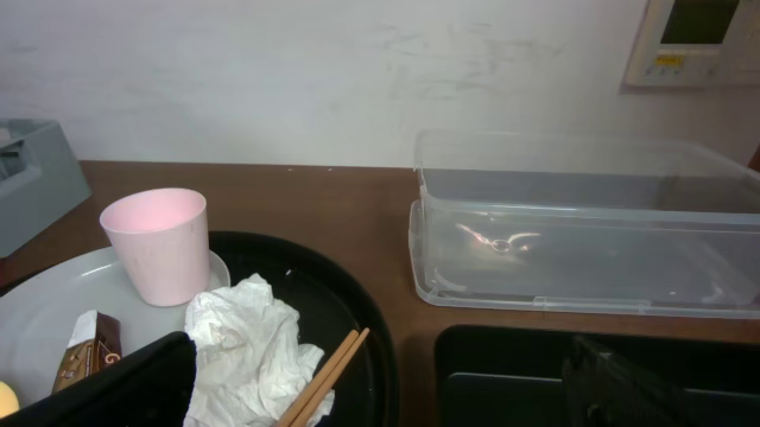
(1) For someone behind the camera facing the same way, is the plate near column 86, row 285 on their right-hand side?
Solution: No
(2) Pushing the pink cup near column 164, row 215 leftward: does that bring it nearer the image centre?
Solution: No
